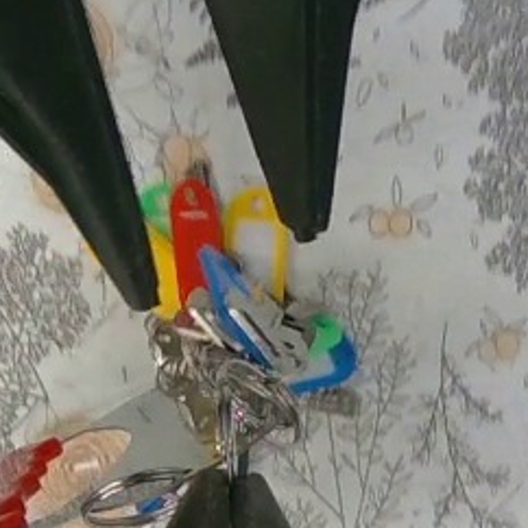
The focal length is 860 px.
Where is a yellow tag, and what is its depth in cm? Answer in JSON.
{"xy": [256, 234], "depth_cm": 30.4}
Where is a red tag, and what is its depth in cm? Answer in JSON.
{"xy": [197, 230], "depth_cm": 29.0}
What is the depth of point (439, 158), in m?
0.307
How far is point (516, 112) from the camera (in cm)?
30.8
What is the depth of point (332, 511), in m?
0.320
